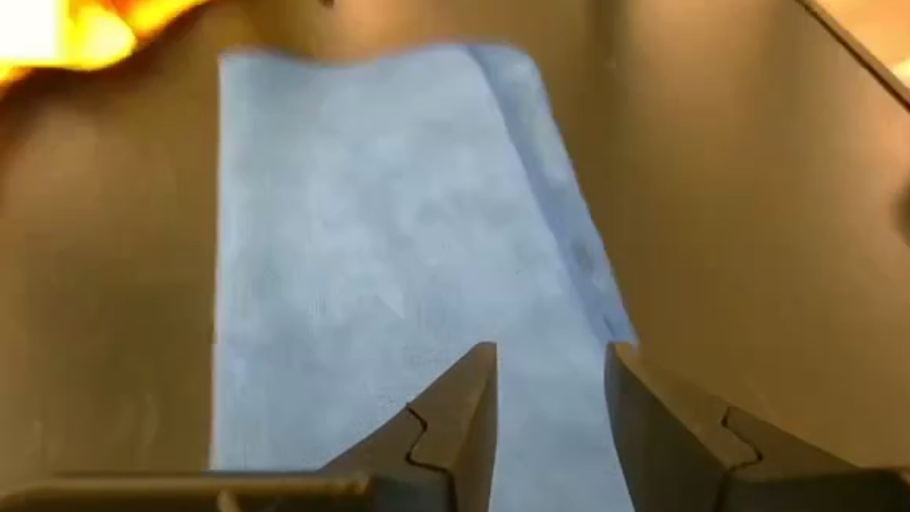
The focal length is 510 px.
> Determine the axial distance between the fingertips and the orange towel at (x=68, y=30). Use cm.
The orange towel at (x=68, y=30) is 19.0 cm ahead.
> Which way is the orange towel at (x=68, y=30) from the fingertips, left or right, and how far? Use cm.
From here, 23.6 cm to the left.
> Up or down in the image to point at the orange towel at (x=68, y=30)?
Go up.
